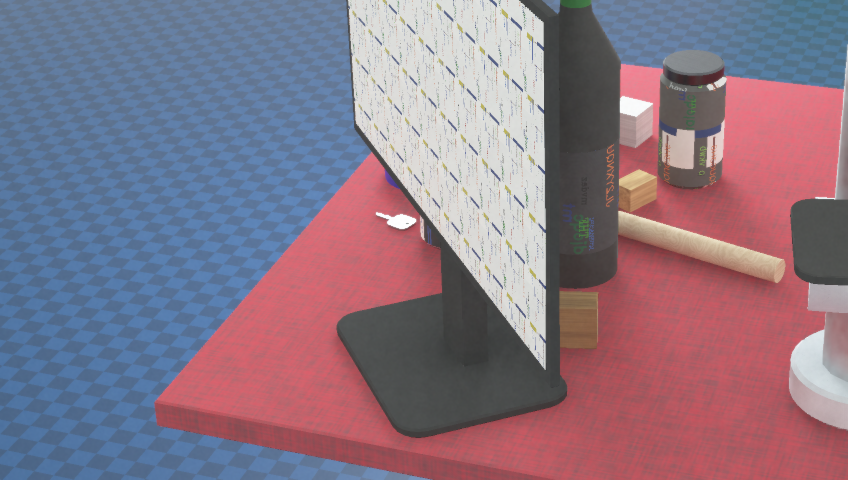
Q1. For the log: distance between the block at [635, 121] and the jar at [691, 119], in meters? Answer in JSON.
A1. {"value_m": 0.13}

Q2. distance camera the block at [635, 121]
Answer in meters. Answer in JSON.
A2. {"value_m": 2.12}

Q3. How far does the jar at [691, 119] lie from the point of view of this shot, in meters? Answer in JSON.
A3. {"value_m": 1.99}

Q4. Give the range difference of point [374, 473] relative to point [774, 124]. Answer in meters. Answer in JSON.
A4. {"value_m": 0.44}

Q5. Would you say the bottle at [587, 148] sits under 3 m away from the camera? Answer in JSON.
A5. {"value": true}

